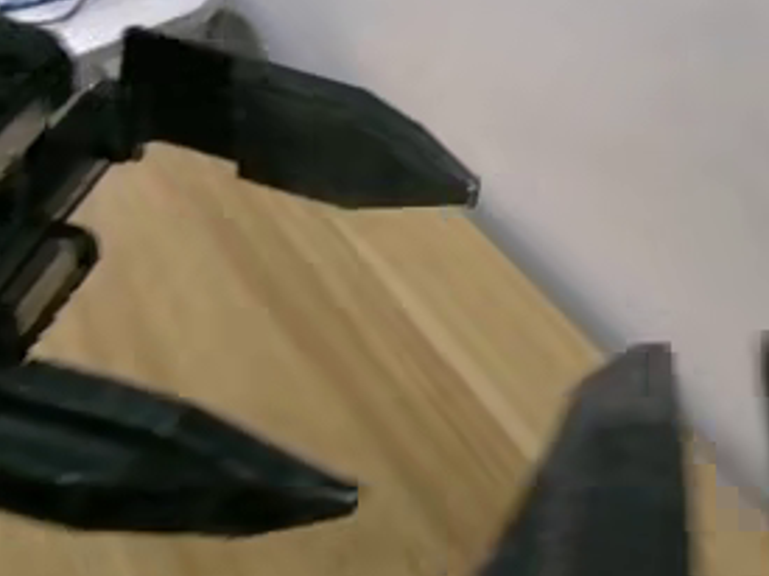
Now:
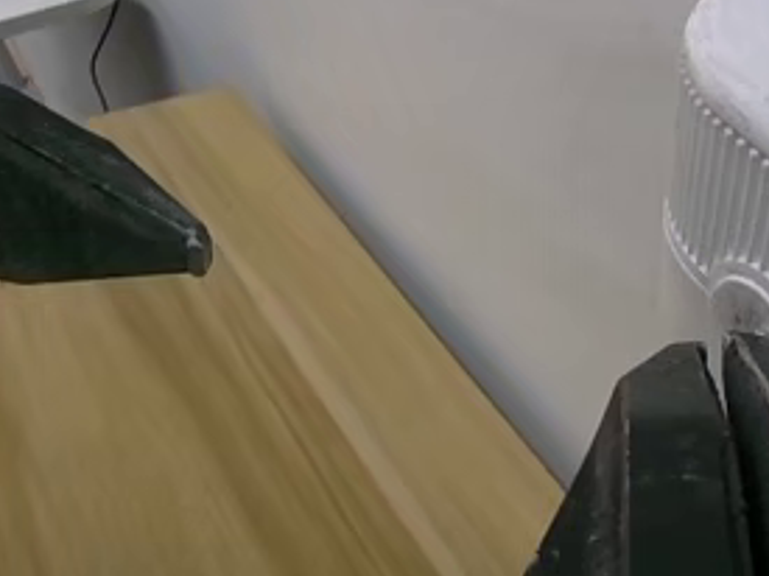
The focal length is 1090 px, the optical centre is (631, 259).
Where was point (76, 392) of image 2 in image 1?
[228, 369]
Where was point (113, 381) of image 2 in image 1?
[259, 357]
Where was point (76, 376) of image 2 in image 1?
[226, 354]
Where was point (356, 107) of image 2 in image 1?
[457, 90]
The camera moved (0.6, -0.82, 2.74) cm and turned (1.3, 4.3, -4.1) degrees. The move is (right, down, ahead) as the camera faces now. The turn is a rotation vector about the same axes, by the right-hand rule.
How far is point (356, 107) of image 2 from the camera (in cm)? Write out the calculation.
Same point in image 1: (457, 90)
Lens distortion: small
Without the rotation = (457, 90) rotated by (-1.3, -4.3, 4.1) degrees = (385, 98)
Disparity in x = 385 - 356 = 29 px
Pixels from centre = 385 - 631 = -246 px
Depth = (focal length · move right - pixels from centre · move ahead) / disparity = (1090 · 0.6 - (-246) · 2.74) / 29 = (654 - (-674.04)) / 29 = 1328.04 / 29 = 45.8 cm
